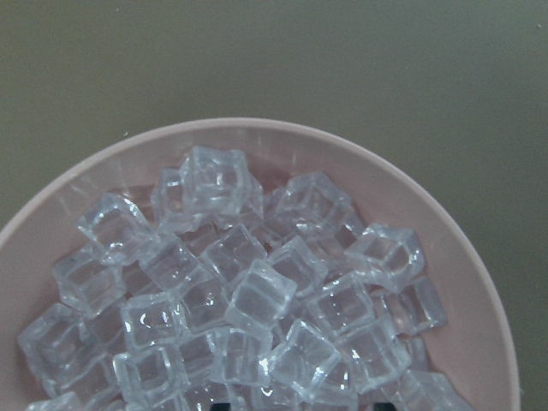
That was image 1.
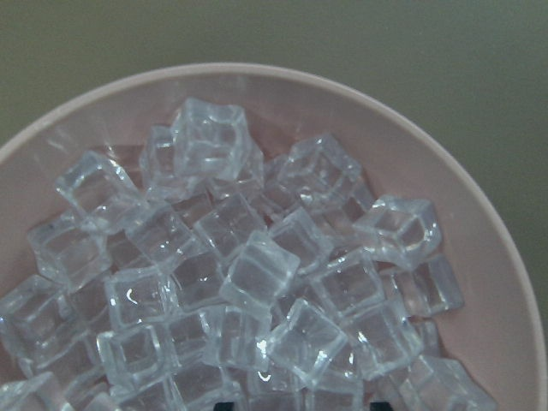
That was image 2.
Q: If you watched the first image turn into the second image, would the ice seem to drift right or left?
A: Left
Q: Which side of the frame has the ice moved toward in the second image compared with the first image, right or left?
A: Left
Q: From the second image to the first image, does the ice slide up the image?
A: No
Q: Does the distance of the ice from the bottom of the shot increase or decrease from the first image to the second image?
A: Increase
